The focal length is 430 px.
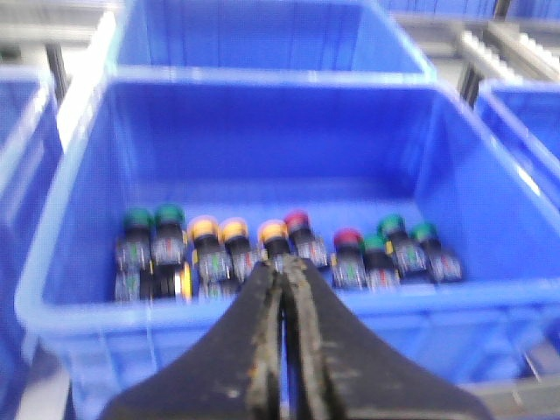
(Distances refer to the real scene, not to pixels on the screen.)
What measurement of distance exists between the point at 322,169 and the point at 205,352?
21.62 inches

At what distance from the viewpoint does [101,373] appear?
313mm

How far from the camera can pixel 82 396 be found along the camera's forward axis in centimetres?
33.7

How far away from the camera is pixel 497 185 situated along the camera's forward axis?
1.455 ft

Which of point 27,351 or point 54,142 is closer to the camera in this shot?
point 27,351

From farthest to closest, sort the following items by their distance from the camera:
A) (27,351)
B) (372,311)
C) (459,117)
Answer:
(459,117), (27,351), (372,311)

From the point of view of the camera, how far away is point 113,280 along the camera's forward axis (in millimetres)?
455

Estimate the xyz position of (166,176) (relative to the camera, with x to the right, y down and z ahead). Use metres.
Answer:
(-0.153, -0.021, 0.579)

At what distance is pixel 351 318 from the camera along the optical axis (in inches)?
3.21

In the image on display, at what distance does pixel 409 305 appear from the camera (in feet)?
0.99

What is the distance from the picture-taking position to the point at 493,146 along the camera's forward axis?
0.46 meters

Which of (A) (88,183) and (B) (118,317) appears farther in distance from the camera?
(A) (88,183)

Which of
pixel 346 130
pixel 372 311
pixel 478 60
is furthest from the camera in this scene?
pixel 478 60

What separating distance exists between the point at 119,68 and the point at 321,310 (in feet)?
1.72

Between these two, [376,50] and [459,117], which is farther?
[376,50]

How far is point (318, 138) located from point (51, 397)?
0.40 m

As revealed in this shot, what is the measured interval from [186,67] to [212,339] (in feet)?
2.52

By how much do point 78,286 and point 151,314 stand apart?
112 millimetres

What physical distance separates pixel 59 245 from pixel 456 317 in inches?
11.71

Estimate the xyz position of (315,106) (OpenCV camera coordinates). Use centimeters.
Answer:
(4.4, -10.8, 54.2)

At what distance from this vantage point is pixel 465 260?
50.0 centimetres

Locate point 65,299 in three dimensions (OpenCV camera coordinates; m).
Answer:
(-0.159, 0.079, 0.320)

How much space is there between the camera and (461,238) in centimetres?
50.7
